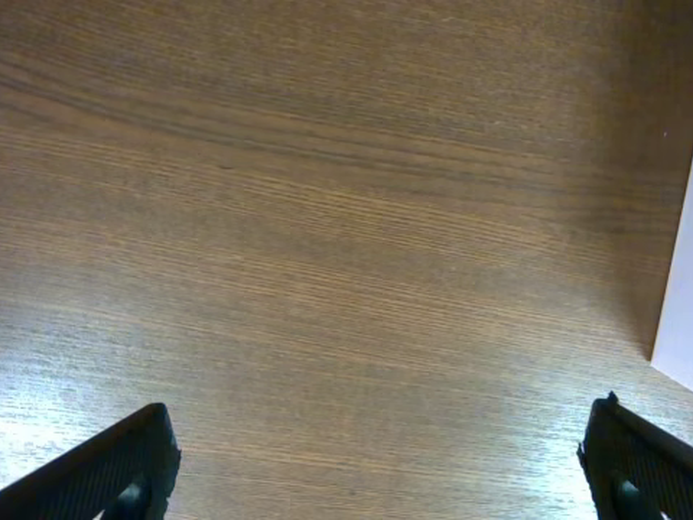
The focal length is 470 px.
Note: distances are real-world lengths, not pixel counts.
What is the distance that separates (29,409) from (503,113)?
320mm

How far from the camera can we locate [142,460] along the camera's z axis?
0.086 metres

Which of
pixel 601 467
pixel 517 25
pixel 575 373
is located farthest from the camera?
pixel 575 373

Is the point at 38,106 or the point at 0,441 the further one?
the point at 0,441

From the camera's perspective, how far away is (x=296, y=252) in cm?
26.7

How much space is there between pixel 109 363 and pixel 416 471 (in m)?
0.194

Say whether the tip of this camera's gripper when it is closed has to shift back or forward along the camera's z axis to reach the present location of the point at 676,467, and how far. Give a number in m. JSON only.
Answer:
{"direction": "back", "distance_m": 0.032}

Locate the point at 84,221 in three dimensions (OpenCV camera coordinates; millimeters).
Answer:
(-143, -21, 268)

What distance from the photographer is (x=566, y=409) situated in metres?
0.279

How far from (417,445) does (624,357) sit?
0.451 feet

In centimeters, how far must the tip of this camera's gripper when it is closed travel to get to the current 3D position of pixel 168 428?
4.3

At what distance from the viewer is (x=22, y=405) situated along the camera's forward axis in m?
0.285

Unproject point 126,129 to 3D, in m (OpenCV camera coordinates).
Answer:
(-0.117, -0.070, 0.259)

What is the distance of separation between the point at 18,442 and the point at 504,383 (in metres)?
0.290

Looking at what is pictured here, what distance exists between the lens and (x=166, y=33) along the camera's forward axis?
0.824ft

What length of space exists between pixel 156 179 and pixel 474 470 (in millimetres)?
254

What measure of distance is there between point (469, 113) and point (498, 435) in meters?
0.193

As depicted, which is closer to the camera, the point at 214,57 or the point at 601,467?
the point at 601,467

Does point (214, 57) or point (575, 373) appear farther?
point (575, 373)

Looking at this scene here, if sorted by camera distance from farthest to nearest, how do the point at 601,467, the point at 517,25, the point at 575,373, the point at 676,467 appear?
the point at 575,373
the point at 517,25
the point at 601,467
the point at 676,467

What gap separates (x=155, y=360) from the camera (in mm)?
279

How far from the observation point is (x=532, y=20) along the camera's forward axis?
9.64 inches

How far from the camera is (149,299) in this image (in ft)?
0.897

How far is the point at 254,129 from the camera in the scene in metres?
0.257

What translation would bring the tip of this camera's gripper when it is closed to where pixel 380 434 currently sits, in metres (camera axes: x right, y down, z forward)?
(0.014, 0.072, 0.189)

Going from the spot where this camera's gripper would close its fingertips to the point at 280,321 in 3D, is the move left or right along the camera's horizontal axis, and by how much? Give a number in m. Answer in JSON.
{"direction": "left", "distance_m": 0.044}

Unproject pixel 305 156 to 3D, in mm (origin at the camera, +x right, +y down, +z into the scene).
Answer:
(-22, -56, 259)
